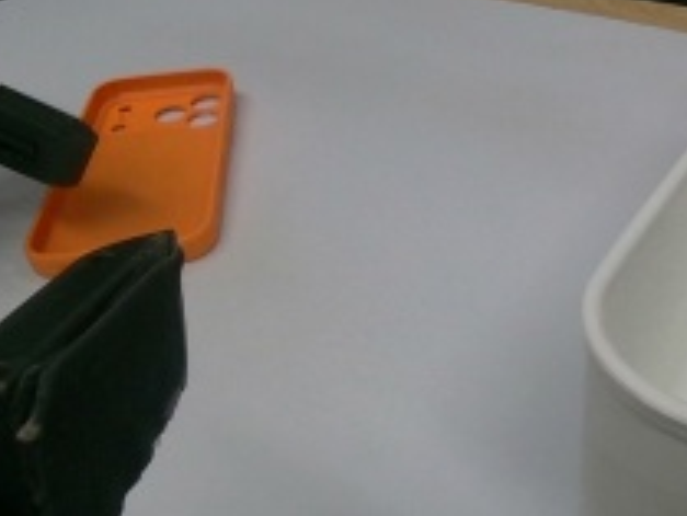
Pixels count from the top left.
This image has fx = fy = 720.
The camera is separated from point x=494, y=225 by 285 millimeters.
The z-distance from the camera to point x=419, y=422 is 215 millimeters.
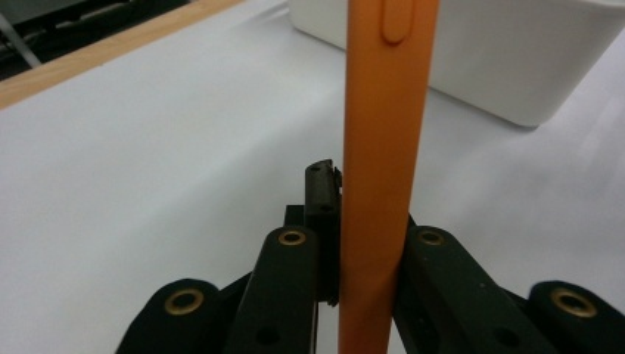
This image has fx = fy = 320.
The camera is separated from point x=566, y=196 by 205 millimeters.
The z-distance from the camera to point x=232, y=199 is 215 millimeters.
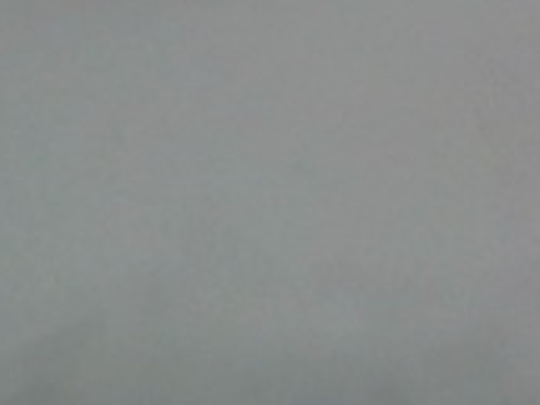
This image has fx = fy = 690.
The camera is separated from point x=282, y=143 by 225 millimeters.
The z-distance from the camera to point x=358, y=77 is 253 millimeters.
